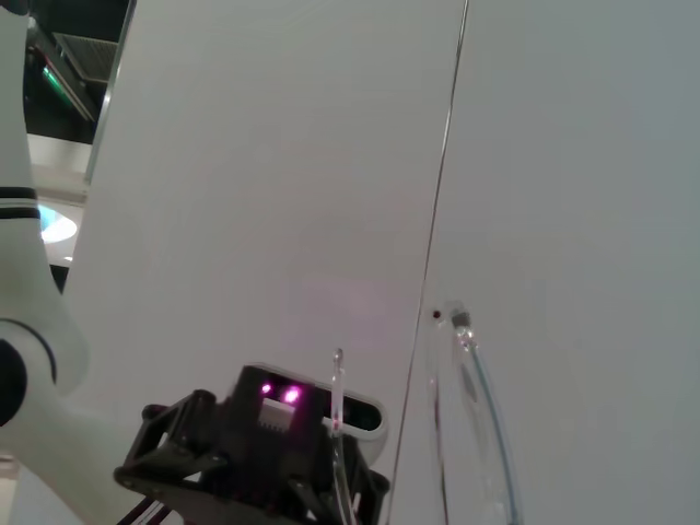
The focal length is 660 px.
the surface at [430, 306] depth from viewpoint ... 78 cm.
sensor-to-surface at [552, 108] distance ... 82 cm.
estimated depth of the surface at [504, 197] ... 80 cm.
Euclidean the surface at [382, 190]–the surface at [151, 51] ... 32 cm.
